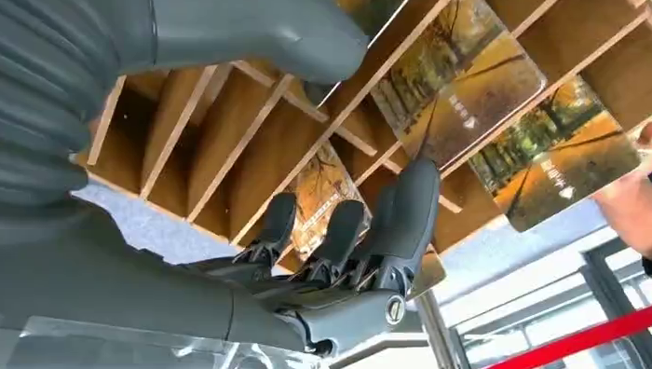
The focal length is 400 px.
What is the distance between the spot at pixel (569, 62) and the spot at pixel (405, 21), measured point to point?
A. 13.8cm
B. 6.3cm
B
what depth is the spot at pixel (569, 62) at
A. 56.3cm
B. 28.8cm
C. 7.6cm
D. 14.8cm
D
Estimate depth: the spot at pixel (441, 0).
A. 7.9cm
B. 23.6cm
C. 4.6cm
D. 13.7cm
D
